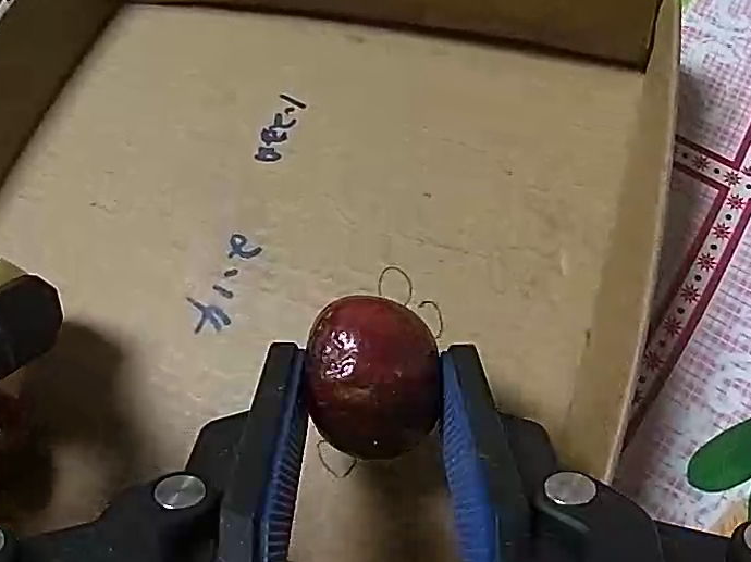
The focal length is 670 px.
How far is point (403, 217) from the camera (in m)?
0.164
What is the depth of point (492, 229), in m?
0.157
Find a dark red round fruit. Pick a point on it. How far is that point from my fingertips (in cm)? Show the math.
Where the fingertips would meet: at (373, 376), depth ≈ 12.9 cm
Dark red round fruit: at (370, 377), depth ≈ 10.5 cm
Ahead = object depth - fingertip depth = 10.5 - 12.9 = -2.4 cm
Right of the fingertips ≈ -0.1 cm
Down from the fingertips ≈ -0.7 cm
Total distance = √(ahead² + right² + down²) = √((-2.4)² + (-0.1)² + (-0.7)²) = 2.5 cm
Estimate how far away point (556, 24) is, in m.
0.171
